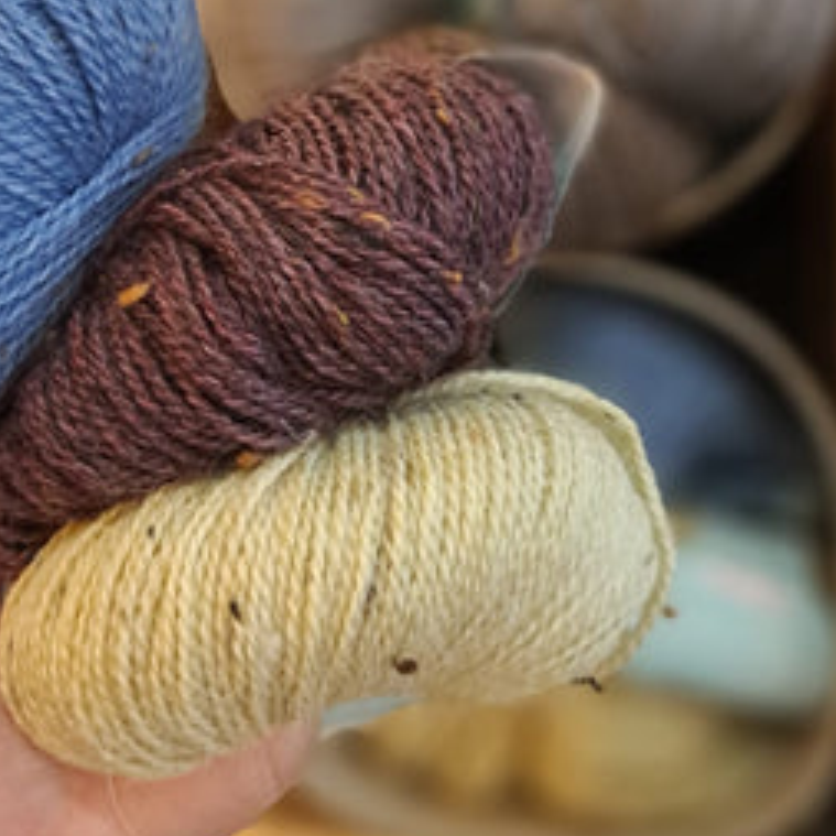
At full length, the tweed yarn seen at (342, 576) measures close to 11 centimeters.
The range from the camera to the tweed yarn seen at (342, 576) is 33 centimeters.
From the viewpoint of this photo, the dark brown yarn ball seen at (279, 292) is 34 centimeters away.
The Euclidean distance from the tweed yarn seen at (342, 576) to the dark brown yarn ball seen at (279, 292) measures 5 centimeters.
